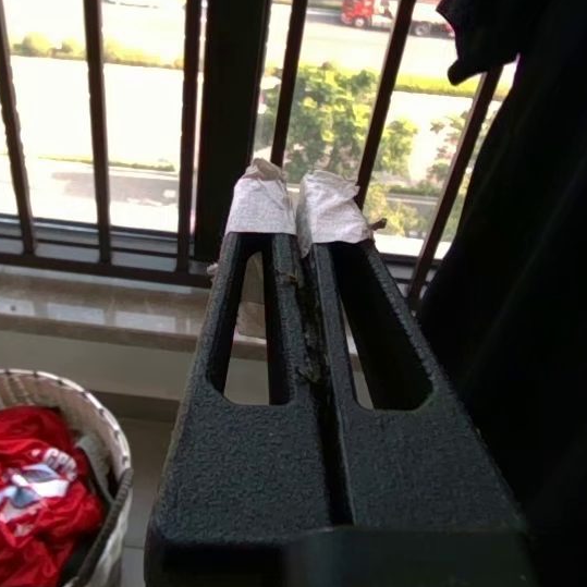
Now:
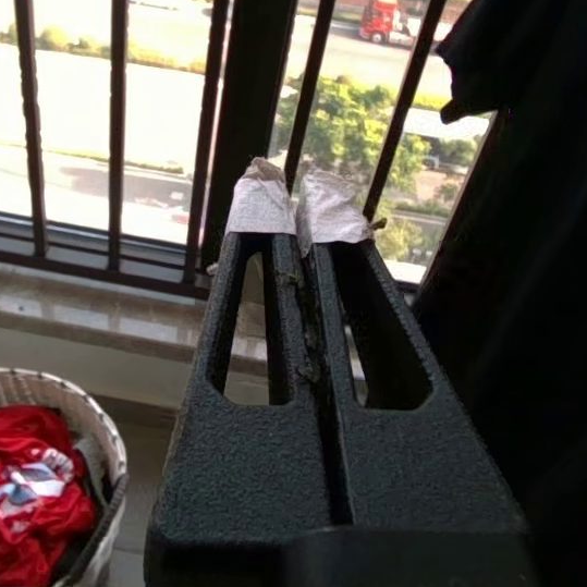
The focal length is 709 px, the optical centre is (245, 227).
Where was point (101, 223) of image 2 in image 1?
[90, 217]
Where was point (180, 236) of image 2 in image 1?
[170, 225]
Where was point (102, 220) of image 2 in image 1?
[90, 214]
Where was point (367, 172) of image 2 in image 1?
[357, 157]
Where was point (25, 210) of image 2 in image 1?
[11, 209]
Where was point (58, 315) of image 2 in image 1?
[51, 312]
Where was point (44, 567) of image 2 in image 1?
[51, 570]
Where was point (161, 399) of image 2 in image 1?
[163, 391]
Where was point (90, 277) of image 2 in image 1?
[82, 271]
